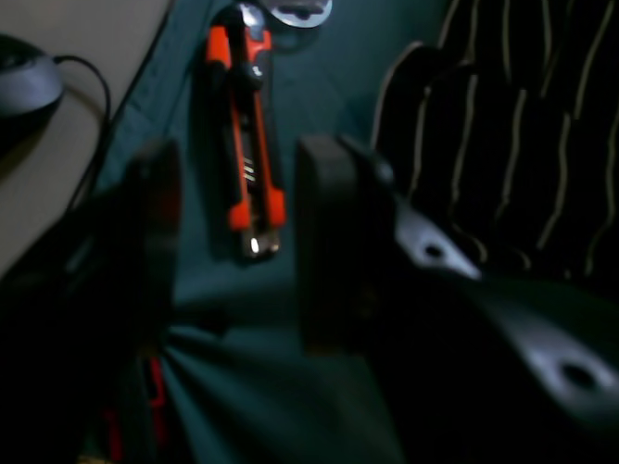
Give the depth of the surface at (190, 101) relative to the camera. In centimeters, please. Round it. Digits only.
29
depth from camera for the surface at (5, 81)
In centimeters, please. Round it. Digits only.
23
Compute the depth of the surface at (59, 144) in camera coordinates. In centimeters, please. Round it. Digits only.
26
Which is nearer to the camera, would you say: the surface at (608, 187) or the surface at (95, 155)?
surface at (95, 155)
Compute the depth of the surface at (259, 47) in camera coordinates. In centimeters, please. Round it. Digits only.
30
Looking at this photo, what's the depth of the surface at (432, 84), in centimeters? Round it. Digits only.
32
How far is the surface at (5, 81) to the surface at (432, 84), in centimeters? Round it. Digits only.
24
